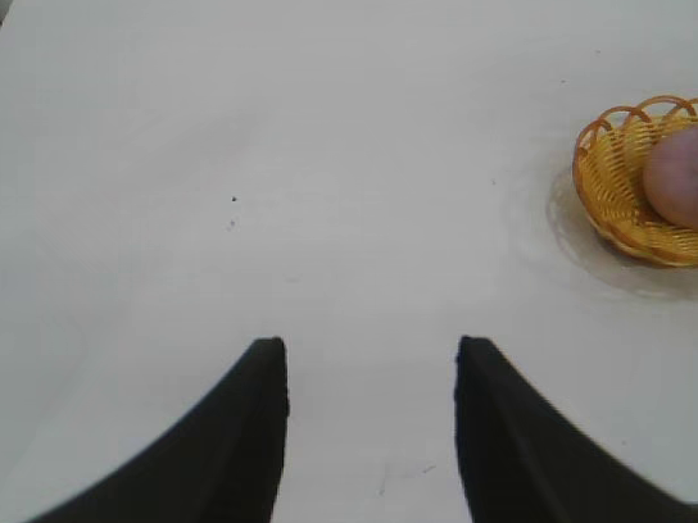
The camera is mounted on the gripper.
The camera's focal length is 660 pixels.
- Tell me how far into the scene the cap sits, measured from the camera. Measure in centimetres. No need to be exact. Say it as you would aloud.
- Not visible.
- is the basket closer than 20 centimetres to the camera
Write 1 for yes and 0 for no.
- 0
